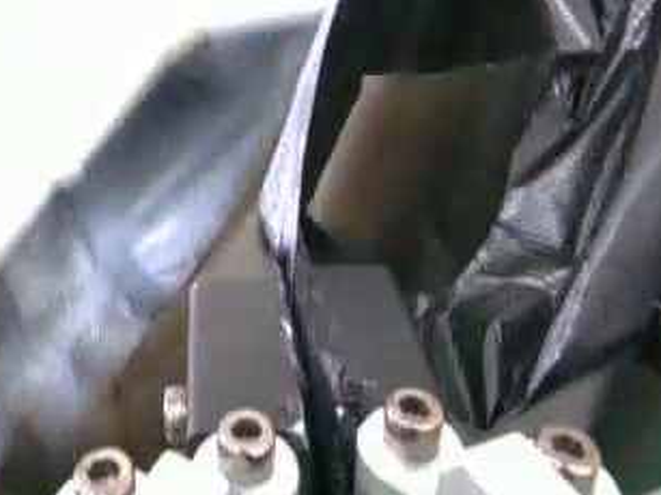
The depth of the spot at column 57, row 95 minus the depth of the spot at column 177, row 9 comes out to 7 centimeters.
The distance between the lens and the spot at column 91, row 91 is 50 centimeters.
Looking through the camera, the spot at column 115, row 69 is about 48 centimeters away.
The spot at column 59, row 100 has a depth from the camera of 52 centimeters.
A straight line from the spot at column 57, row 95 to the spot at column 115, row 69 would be 7 centimeters long.
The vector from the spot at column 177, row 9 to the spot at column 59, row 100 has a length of 13 centimeters.
